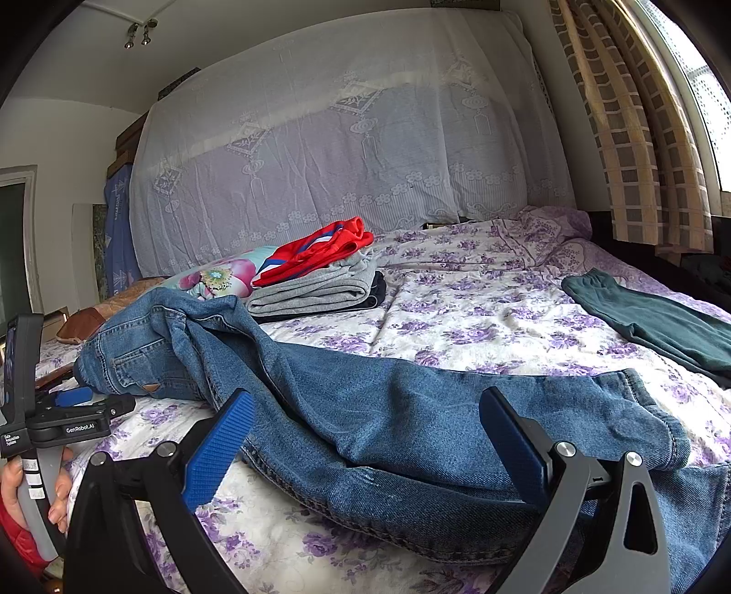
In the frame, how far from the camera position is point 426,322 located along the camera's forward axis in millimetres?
391

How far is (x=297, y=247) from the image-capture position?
61.1 cm

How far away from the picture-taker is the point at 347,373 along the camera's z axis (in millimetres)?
245

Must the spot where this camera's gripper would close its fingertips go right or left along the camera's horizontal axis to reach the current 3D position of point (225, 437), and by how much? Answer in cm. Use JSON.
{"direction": "left", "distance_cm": 5.1}

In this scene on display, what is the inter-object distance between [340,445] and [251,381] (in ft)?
0.327

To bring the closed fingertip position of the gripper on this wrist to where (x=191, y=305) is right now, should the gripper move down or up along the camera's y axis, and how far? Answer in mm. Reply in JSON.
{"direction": "up", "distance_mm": 42}

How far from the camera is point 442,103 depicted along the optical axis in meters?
0.720

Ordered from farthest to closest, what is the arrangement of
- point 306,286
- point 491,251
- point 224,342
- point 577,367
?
point 491,251 → point 306,286 → point 224,342 → point 577,367

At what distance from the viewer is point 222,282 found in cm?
64.4

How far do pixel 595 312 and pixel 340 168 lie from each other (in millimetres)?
852

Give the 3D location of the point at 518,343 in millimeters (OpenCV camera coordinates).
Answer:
(162, 35, 269)

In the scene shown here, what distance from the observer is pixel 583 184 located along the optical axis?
644mm

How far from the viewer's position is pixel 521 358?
0.238 metres

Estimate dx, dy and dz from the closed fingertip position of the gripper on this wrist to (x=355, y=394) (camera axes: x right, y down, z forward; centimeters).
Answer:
(-1.0, 2.9, 8.6)

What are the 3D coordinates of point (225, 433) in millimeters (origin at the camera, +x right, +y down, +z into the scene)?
(-50, 43, 83)

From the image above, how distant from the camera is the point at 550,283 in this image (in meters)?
0.458

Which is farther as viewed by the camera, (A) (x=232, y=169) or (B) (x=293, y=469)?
(A) (x=232, y=169)

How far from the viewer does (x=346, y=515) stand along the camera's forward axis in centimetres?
9.7

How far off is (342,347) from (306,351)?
0.065m

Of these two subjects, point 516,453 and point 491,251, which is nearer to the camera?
point 516,453

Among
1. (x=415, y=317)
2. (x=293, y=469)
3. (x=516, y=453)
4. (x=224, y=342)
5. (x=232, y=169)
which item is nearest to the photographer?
(x=516, y=453)

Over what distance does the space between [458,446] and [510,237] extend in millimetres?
749

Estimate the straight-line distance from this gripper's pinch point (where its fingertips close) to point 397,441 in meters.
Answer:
0.043

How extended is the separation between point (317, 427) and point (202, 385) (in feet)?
0.378

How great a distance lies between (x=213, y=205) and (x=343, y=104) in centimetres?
64.6

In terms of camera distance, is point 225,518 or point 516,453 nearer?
point 516,453

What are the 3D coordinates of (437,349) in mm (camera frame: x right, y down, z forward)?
(77, 42, 298)
